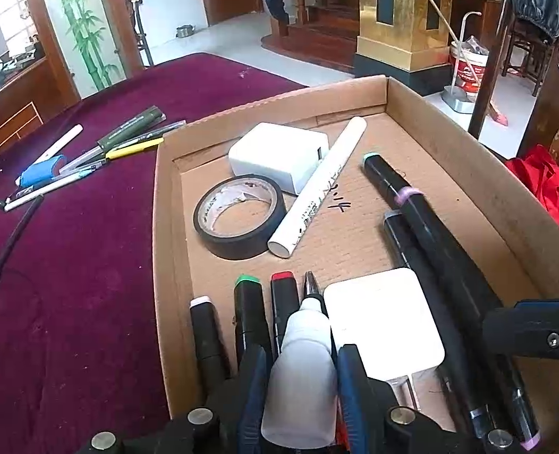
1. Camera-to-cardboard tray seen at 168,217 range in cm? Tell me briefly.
Somewhere near 20.2 cm.
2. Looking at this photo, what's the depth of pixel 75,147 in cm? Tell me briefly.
Around 36.3 cm.
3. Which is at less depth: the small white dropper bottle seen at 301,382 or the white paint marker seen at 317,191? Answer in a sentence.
The small white dropper bottle is in front.
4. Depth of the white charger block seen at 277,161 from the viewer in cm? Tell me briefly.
Somewhere near 21.1 cm.
